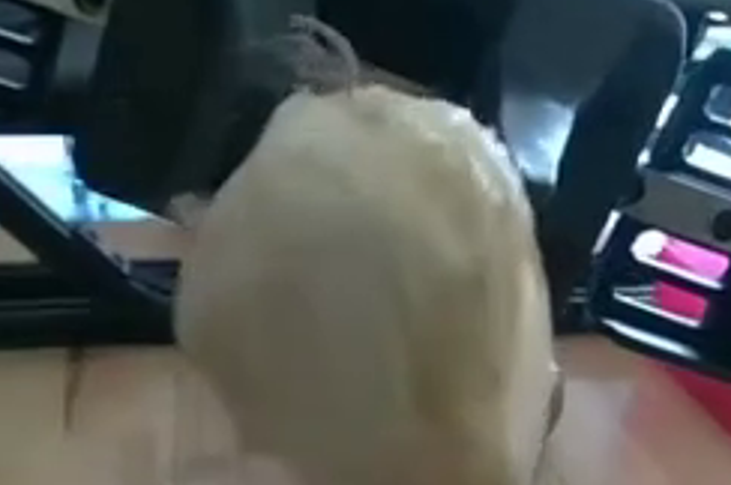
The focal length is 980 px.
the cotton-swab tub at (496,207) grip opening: Not visible
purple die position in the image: Purple die not found
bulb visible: Yes
